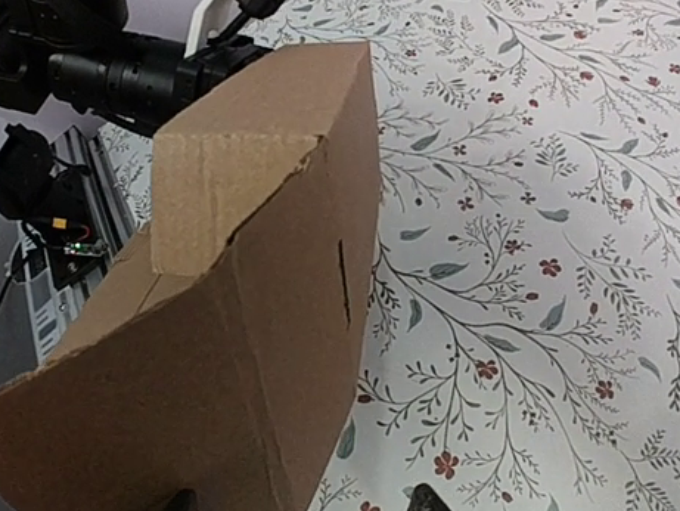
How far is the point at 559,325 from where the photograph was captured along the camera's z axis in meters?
0.35

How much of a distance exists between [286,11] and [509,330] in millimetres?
564

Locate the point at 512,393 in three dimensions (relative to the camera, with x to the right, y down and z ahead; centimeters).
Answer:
(12.2, 9.6, 33.2)

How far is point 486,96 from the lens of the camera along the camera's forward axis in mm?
483

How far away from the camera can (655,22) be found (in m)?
0.48

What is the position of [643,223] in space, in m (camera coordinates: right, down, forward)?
(0.252, -0.025, 0.366)

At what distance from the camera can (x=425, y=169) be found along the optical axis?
1.496ft

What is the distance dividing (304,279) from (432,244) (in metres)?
0.31

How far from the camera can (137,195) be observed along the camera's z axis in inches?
21.68

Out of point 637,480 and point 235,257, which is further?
point 637,480

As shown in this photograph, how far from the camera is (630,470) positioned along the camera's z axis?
27.9 centimetres

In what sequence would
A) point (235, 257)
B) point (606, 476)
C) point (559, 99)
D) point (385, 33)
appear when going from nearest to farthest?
point (235, 257)
point (606, 476)
point (559, 99)
point (385, 33)

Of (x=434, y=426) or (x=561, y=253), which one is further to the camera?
(x=561, y=253)

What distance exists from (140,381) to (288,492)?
0.193 ft

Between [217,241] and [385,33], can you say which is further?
[385,33]

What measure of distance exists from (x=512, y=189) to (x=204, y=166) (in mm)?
347

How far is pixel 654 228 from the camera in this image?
1.183ft

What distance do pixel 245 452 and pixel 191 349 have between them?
0.03 meters

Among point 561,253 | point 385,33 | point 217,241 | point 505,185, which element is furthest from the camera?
point 385,33

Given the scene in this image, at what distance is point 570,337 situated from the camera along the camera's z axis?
340mm

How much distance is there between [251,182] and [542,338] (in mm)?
289

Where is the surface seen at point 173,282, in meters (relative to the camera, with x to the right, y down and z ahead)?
(-0.045, 0.007, 0.131)

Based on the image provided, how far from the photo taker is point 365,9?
0.62 meters
